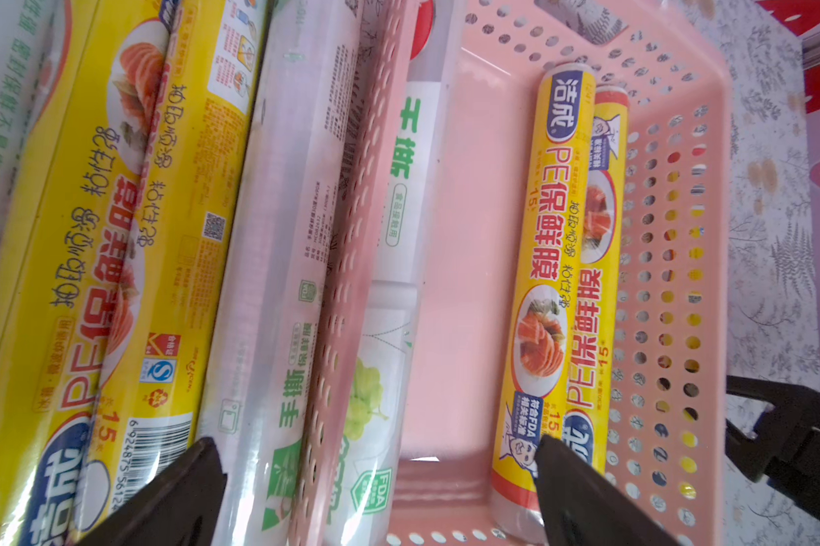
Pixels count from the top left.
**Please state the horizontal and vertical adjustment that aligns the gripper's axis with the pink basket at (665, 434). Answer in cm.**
It's 19.6 cm right and 11.5 cm down in the gripper's frame.

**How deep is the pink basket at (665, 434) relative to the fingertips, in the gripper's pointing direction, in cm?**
I'd say 9.1 cm.

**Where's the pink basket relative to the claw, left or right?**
It's right for the pink basket.

